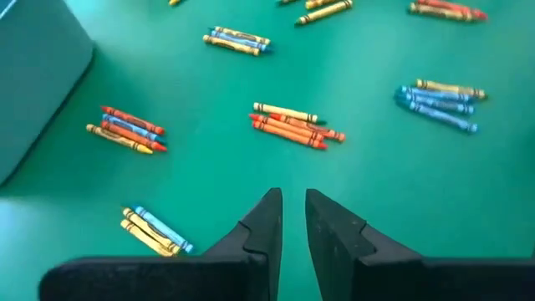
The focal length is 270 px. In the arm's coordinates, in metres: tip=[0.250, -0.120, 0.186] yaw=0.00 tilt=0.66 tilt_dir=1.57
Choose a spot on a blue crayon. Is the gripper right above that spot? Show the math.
Blue crayon: pixel (144, 213)
Spot straight below the gripper: (279, 226)
Gap right in the image ≈ -0.149 m
Gap up in the image ≈ 0.013 m
Image right, in the arm's axes = (cos(yaw), sin(yaw)) = (cos(0.00), sin(0.00)) = (1.000, 0.000)
Image up, in the arm's axes = (-sin(yaw), cos(yaw)) = (0.000, 1.000)
Move = gap right × image right + gap up × image up = -0.149 × (1.000, 0.000) + 0.013 × (0.000, 1.000) = (-0.149, 0.013) m
Target = tip + move = (0.250, -0.120) + (-0.149, 0.013) = (0.101, -0.107) m
Distance to move = √((-0.149)² + 0.013²) = 0.150 m
Lined up (within 0.02 m)? 0.150 ≥ 0.02, so no
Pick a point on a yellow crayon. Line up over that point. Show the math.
Yellow crayon: pixel (94, 129)
Spot straight below the gripper: (279, 226)
Gap right in the image ≈ -0.227 m
Gap up in the image ≈ 0.115 m
Image right, in the arm's axes = (cos(yaw), sin(yaw)) = (cos(0.00), sin(0.00)) = (1.000, 0.000)
Image up, in the arm's axes = (-sin(yaw), cos(yaw)) = (0.000, 1.000)
Move = gap right × image right + gap up × image up = -0.227 × (1.000, 0.000) + 0.115 × (0.000, 1.000) = (-0.227, 0.115) m
Target = tip + move = (0.250, -0.120) + (-0.227, 0.115) = (0.023, -0.005) m
Distance to move = √((-0.227)² + 0.115²) = 0.254 m
Lined up to begin with (within 0.02 m)? 0.254 ≥ 0.02, so no
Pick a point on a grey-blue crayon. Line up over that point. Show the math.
Grey-blue crayon: pixel (440, 95)
Spot straight below the gripper: (279, 226)
Gap right in the image ≈ 0.197 m
Gap up in the image ≈ 0.150 m
Image right, in the arm's axes = (cos(yaw), sin(yaw)) = (cos(0.00), sin(0.00)) = (1.000, 0.000)
Image up, in the arm's axes = (-sin(yaw), cos(yaw)) = (0.000, 1.000)
Move = gap right × image right + gap up × image up = 0.197 × (1.000, 0.000) + 0.150 × (0.000, 1.000) = (0.197, 0.150) m
Target = tip + move = (0.250, -0.120) + (0.197, 0.150) = (0.447, 0.030) m
Distance to move = √(0.197² + 0.150²) = 0.248 m
Lined up to begin with (within 0.02 m)? 0.248 ≥ 0.02, so no
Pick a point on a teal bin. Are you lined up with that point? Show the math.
Teal bin: pixel (45, 41)
Spot straight below the gripper: (279, 226)
Gap right in the image ≈ -0.253 m
Gap up in the image ≈ 0.189 m
Image right, in the arm's axes = (cos(yaw), sin(yaw)) = (cos(0.00), sin(0.00)) = (1.000, 0.000)
Image up, in the arm's axes = (-sin(yaw), cos(yaw)) = (0.000, 1.000)
Move = gap right × image right + gap up × image up = -0.253 × (1.000, 0.000) + 0.189 × (0.000, 1.000) = (-0.253, 0.189) m
Target = tip + move = (0.250, -0.120) + (-0.253, 0.189) = (-0.003, 0.069) m
Distance to move = √((-0.253)² + 0.189²) = 0.316 m
Lined up (within 0.02 m)? 0.316 ≥ 0.02, so no
